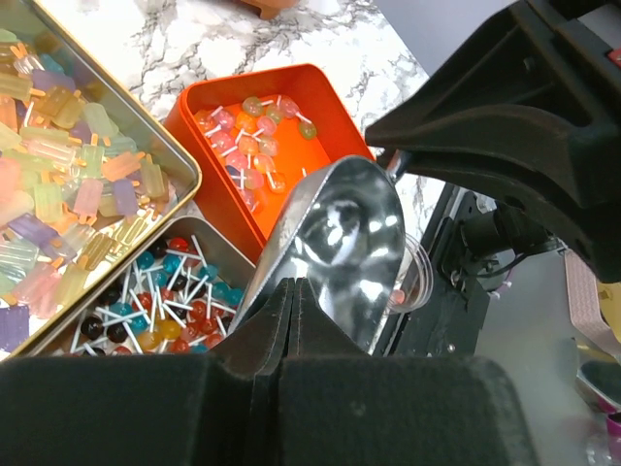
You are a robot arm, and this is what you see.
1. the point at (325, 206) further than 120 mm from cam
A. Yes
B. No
A
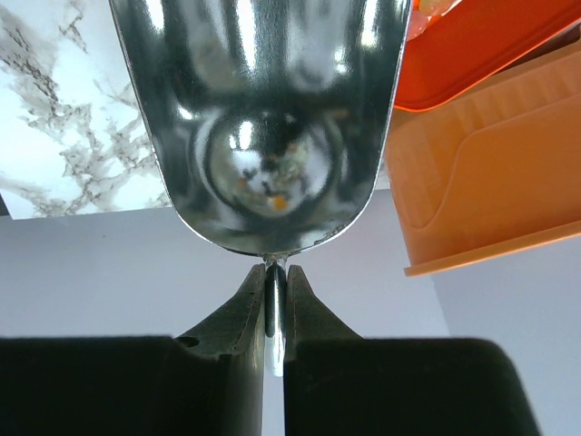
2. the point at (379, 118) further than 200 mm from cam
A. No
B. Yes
A
